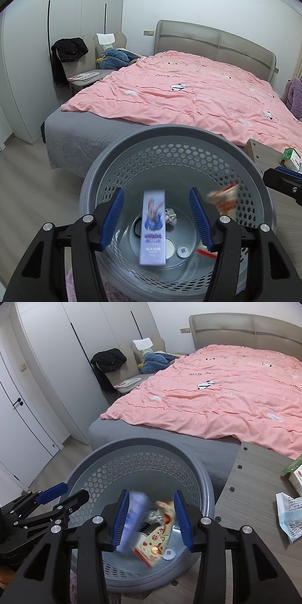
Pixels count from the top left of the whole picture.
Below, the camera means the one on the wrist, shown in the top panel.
Input: From where the camera stands, is the crumpled paper wad at <170, 214> or the grey perforated waste basket at <113, 162> closer?
Output: the grey perforated waste basket
Input: Could you estimate how much farther the spot at pixel <177, 144> is from the camera than the spot at pixel <269, 223>? Roughly is fine.
Output: 0.13 m
Input: Tell me the distance from the viewpoint to the spot at pixel <72, 170>. Roughly is fine.
Output: 0.62 m
Input: What's the spatial distance between the spot at pixel <248, 170> and the spot at pixel <233, 77>? Roughly is fine.
Output: 1.48 m
Input: Looking at this photo, is the spot at pixel <201, 118> or the spot at pixel <233, 77> farther from where the picture was taken?
Output: the spot at pixel <233, 77>
Input: distance from camera to the spot at pixel <248, 170>? Roughly is fine.
Output: 0.20 m
Input: Next, the distance between the crumpled paper wad at <170, 214> and the grey perforated waste basket at <113, 162>. Roughly is fine.
Output: 0.21 m
Input: What's the range from the camera to the spot at pixel <88, 72>? Roughly is fine.
Output: 1.19 m
